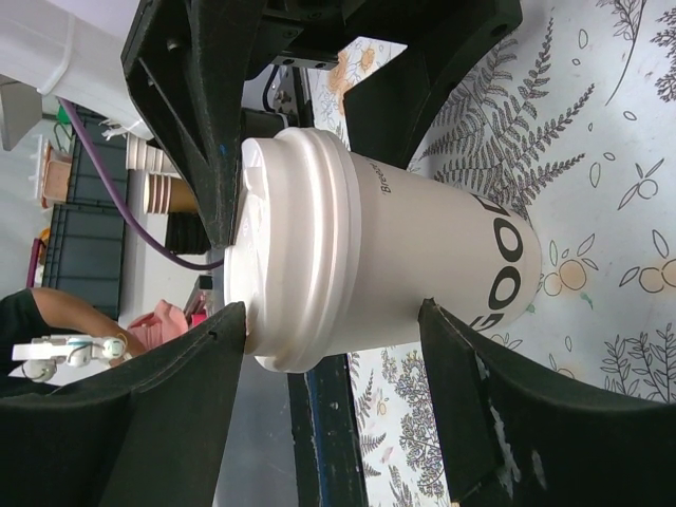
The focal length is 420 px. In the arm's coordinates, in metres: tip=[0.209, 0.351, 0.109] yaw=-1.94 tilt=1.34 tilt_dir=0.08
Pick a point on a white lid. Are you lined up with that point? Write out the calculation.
White lid: at (292, 259)
Where the gripper would land if it went straight down: (502, 318)
Gap right in the image: about 0.022 m (as if seen from straight overhead; perspective puts the point's pixel left of the landing spot)
Gap up in the image: about 0.013 m
Image right, in the arm's axes = (cos(yaw), sin(yaw)) = (cos(-1.94), sin(-1.94)) = (-0.361, -0.933)
Image up, in the arm's axes = (-sin(yaw), cos(yaw)) = (0.933, -0.361)
Move = gap right * image right + gap up * image up = 0.022 * (-0.361, -0.933) + 0.013 * (0.933, -0.361) = (0.004, -0.025) m
Goal = tip + move = (0.209, 0.351) + (0.004, -0.025) = (0.213, 0.326) m
Length of the move = sqrt(0.004^2 + (-0.025)^2) = 0.025 m
Lined up (within 0.02 m)? 0.025 >= 0.02, so no
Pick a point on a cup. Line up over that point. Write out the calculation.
Cup: at (349, 238)
Where the gripper would land if it went straight down: (502, 318)
Gap right in the image: about 0.031 m (as if seen from straight overhead; perspective puts the point's pixel left of the landing spot)
Gap up in the image: about 0.019 m
Image right, in the arm's axes = (cos(yaw), sin(yaw)) = (cos(-1.94), sin(-1.94)) = (-0.361, -0.933)
Image up, in the arm's axes = (-sin(yaw), cos(yaw)) = (0.933, -0.361)
Move = gap right * image right + gap up * image up = 0.031 * (-0.361, -0.933) + 0.019 * (0.933, -0.361) = (0.007, -0.036) m
Goal = tip + move = (0.209, 0.351) + (0.007, -0.036) = (0.216, 0.315) m
Length of the move = sqrt(0.007^2 + (-0.036)^2) = 0.037 m
Lined up before the move (within 0.02 m)? 0.037 >= 0.02, so no
